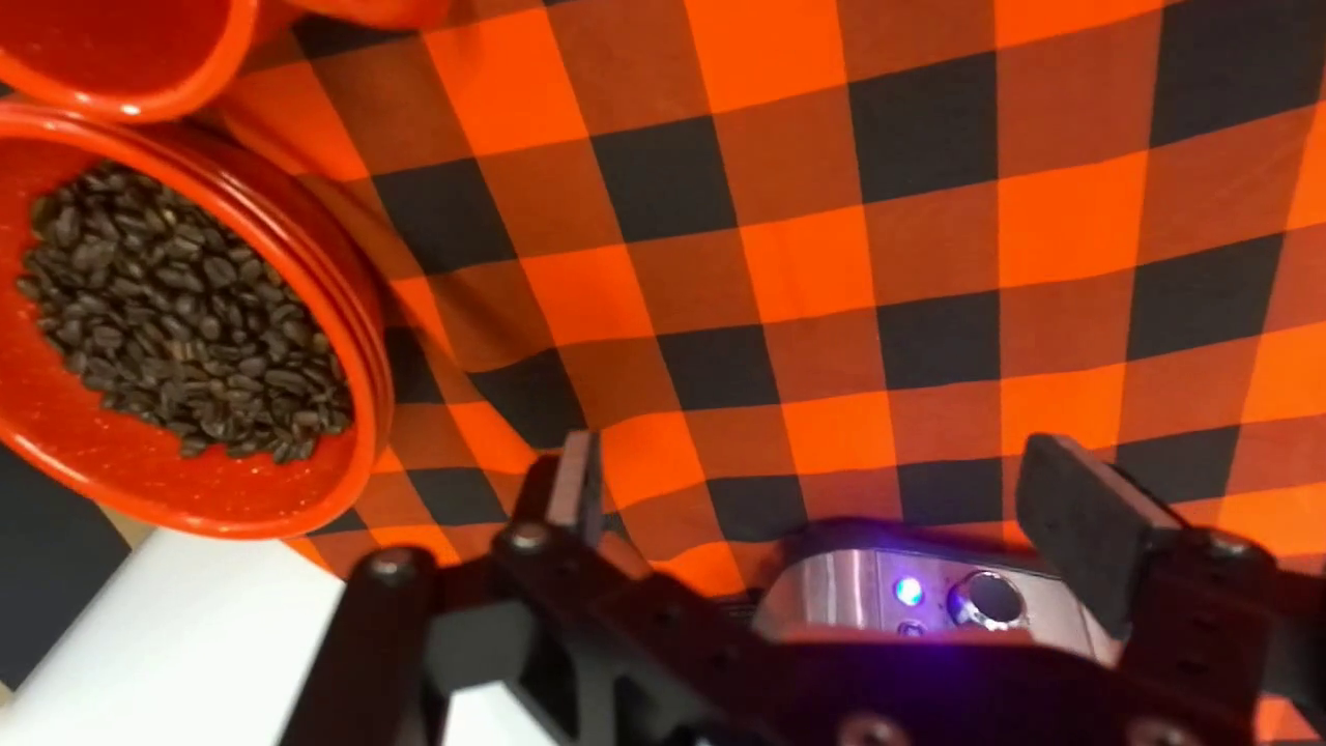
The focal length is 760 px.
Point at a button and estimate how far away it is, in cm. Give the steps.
Pixel: (987, 607)
Endpoints: (948, 600), (1022, 600)
Size in the image = 1022 − 948 = 74 px
Real size ≈ 2.7 cm
Distance = focal length × real size / size in the image = 760 × 2.7 / 74 = 27.7 cm
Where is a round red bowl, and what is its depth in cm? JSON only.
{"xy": [213, 495], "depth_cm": 29.3}
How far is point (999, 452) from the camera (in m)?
0.29
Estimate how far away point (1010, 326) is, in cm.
25.5
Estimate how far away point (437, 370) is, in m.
0.30
